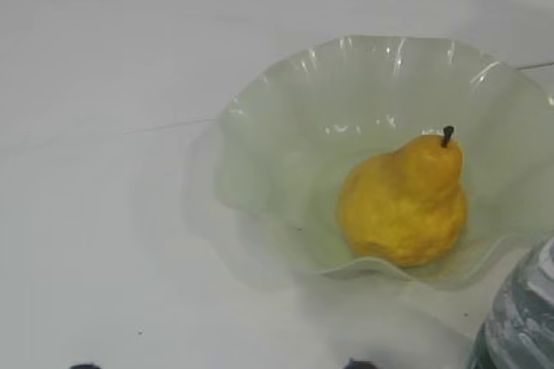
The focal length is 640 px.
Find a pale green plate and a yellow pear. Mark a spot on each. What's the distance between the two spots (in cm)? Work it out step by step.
Pale green plate: pixel (347, 100), depth ≈ 47.6 cm
Yellow pear: pixel (404, 207), depth ≈ 35.8 cm
Gap across the image ≈ 8.5 cm
Depth gap = 47.6 − 35.8 = 11.8 cm
Distance = √(gap across the image² + depth gap²) = √(8.5² + 11.8²) = 14.5 cm
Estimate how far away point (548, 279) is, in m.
0.236
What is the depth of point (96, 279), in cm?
42.3
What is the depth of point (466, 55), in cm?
45.3
